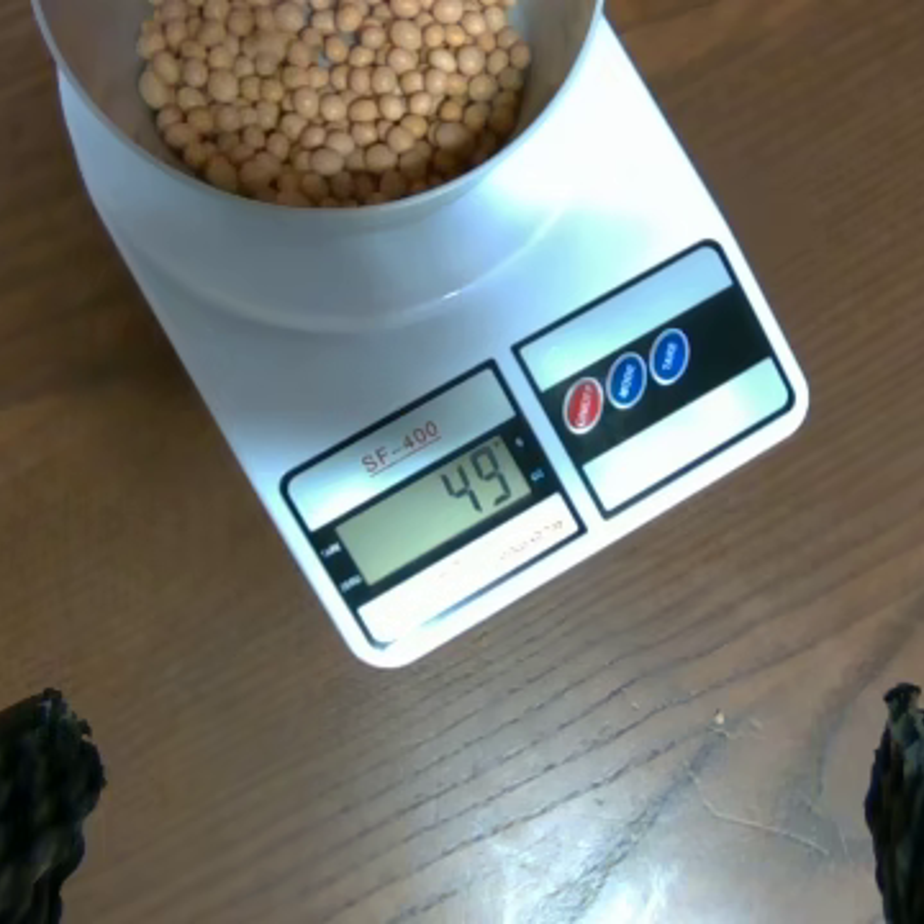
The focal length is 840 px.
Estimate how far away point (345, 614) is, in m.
0.226
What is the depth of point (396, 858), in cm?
23.8
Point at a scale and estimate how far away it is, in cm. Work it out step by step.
Location: (509, 401)
Opposite edges: (179, 357), (646, 92)
Size in pixels = sqrt((646 - 179)^2 + (357 - 92)^2) = 537 px
Actual size ≈ 15.1 cm
Depth = focal length * actual size / size in pixels = 840 * 15.1 / 537 = 23.6 cm
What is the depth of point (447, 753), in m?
0.242
